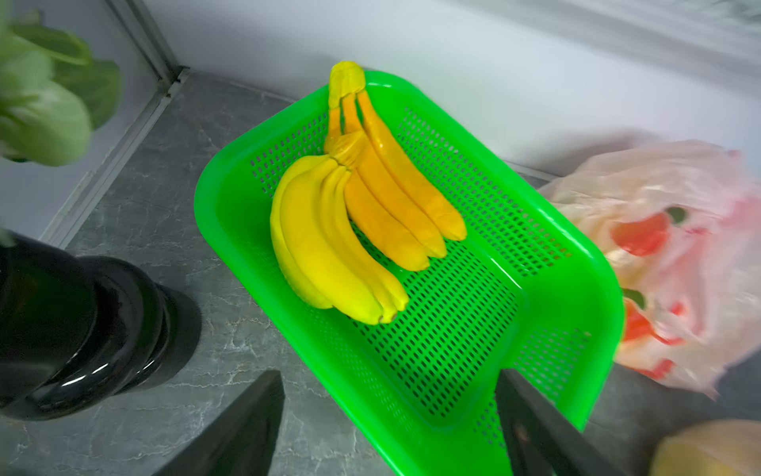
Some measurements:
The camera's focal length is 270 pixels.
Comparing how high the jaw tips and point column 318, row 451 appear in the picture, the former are higher.
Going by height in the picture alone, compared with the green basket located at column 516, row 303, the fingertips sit lower.
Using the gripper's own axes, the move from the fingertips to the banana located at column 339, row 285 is 4 centimetres to the left, 4 centimetres down and 12 centimetres forward.
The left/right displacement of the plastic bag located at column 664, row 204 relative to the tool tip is 27 centimetres to the right.
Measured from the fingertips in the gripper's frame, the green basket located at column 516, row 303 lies 17 centimetres to the right, 14 centimetres down and 20 centimetres forward.
